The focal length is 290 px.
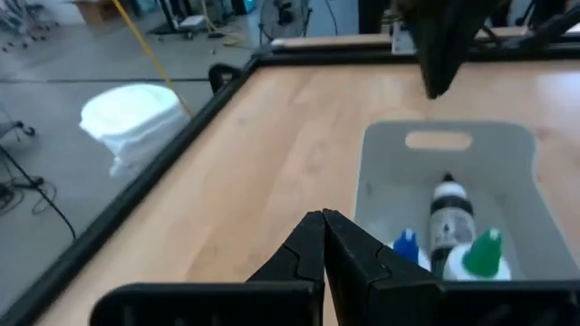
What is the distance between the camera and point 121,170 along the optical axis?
1082mm

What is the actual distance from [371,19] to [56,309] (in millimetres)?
986

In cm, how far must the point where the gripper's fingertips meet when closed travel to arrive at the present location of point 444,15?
16.5

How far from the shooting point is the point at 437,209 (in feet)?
0.828

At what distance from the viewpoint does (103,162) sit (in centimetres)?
209.9

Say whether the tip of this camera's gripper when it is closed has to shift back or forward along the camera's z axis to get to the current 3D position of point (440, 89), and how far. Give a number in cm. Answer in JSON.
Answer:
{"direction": "forward", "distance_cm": 9.6}

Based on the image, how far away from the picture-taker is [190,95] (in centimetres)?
271.5

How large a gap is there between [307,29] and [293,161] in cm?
316.9

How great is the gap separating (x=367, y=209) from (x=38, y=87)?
4.550 meters

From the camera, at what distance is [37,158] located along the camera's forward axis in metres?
2.293

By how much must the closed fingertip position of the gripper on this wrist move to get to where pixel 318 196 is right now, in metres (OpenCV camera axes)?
(0.020, 0.014, 0.224)

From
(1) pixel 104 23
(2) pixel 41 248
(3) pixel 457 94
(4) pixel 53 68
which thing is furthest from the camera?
(1) pixel 104 23

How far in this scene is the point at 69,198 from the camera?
1.838 meters

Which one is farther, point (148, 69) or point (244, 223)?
point (148, 69)

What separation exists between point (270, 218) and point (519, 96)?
40.0 centimetres

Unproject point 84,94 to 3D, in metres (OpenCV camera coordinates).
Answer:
(-2.256, -0.785, 3.166)

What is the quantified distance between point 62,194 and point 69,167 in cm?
32.1

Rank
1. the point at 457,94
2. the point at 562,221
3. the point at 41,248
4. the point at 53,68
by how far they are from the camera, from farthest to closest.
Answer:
the point at 53,68 → the point at 41,248 → the point at 457,94 → the point at 562,221

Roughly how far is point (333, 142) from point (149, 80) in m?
3.249

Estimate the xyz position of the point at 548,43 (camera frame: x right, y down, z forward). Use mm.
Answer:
(433, -209, 492)

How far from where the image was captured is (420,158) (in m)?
0.292

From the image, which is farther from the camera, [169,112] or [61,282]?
[169,112]

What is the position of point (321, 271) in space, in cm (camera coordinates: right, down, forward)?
(0.6, 2.2, 6.3)

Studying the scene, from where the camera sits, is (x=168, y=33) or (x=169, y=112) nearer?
(x=169, y=112)

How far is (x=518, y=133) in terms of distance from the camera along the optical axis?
0.248 meters

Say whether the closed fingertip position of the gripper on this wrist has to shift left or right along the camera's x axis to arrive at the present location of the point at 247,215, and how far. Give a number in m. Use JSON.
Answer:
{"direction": "left", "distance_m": 0.059}

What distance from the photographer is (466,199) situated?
25.6 centimetres
